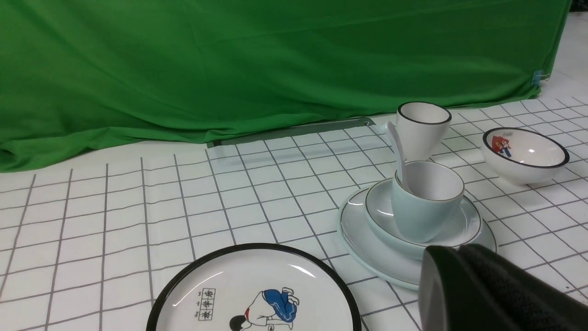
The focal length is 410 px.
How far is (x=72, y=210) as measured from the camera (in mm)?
518

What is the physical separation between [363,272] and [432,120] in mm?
287

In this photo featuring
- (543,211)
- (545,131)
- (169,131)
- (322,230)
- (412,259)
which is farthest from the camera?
(545,131)

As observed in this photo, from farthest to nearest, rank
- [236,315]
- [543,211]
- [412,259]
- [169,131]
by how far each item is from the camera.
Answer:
[169,131] > [543,211] > [412,259] > [236,315]

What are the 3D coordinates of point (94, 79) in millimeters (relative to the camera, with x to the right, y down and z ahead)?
(-293, -134, 609)

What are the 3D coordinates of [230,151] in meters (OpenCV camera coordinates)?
(-0.101, -0.030, 0.648)

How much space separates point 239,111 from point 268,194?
19.6 cm

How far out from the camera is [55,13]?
55.3cm

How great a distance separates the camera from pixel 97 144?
0.633 m

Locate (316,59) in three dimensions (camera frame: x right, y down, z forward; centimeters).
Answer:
(3.6, -18.5, 69.1)

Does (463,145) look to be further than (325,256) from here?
Yes

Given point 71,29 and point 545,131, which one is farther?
point 545,131

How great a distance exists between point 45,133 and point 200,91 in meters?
0.235

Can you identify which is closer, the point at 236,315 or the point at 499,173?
the point at 236,315

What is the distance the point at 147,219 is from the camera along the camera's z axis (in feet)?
1.670

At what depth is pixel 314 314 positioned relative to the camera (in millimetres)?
398

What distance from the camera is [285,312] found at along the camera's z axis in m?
0.399

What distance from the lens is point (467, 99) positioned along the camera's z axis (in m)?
0.818

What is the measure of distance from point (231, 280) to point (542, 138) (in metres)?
0.499

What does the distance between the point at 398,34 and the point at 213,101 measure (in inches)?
13.23

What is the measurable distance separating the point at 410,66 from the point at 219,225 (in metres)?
0.467

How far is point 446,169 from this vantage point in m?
0.467

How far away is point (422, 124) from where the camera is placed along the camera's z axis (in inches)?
23.16
